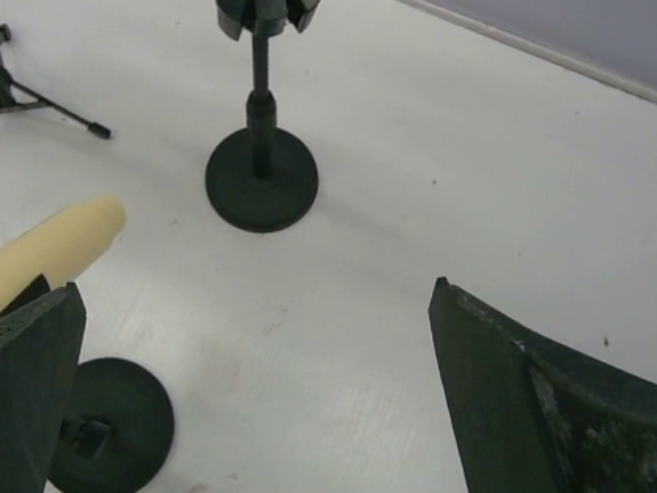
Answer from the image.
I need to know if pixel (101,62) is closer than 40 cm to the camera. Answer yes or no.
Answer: no
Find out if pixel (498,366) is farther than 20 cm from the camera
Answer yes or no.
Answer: no
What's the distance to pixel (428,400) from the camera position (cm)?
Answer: ~54.6 cm
